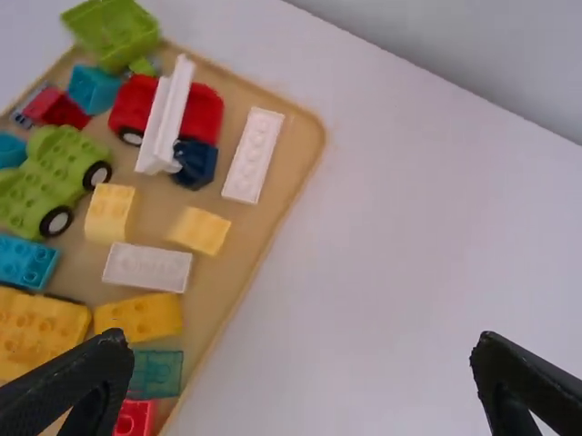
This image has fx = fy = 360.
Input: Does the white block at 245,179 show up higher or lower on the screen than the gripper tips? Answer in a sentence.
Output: In the picture, the white block at 245,179 appears higher than the gripper tips.
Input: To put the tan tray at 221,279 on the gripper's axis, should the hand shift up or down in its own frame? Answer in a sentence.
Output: To aim directly at the tan tray at 221,279, the end effector must shift, in its own frame, down.
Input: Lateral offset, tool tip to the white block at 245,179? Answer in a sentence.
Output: To line the gripper up with the white block at 245,179, it needs to move 2 inches left.
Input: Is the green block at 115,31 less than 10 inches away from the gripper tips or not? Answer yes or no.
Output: no
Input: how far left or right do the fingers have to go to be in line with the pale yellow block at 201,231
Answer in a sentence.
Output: Laterally, the pale yellow block at 201,231 lies away from the gripper tips by 3 inches left.
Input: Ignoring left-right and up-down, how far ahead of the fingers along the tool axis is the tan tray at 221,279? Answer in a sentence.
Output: The approach depth from the fingertips to the tan tray is about 7 inches.
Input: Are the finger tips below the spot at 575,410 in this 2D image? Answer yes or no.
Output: No.
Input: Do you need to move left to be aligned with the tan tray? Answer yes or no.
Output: yes
